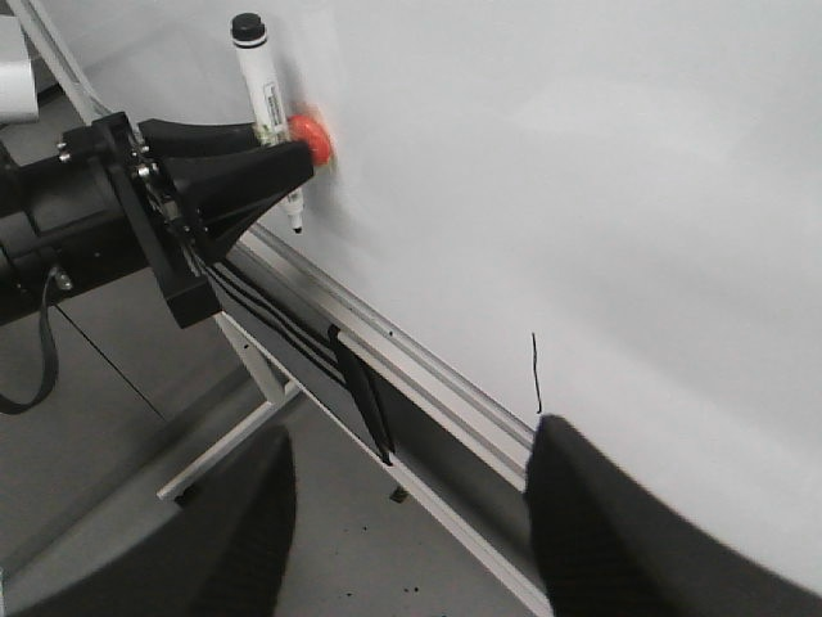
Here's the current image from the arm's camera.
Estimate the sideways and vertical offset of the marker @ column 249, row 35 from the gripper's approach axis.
It's 0.070 meters to the left and 0.080 meters up in the gripper's frame.

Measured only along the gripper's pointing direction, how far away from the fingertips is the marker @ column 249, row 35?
Still 0.199 meters.

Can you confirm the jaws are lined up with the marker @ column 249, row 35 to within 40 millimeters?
No

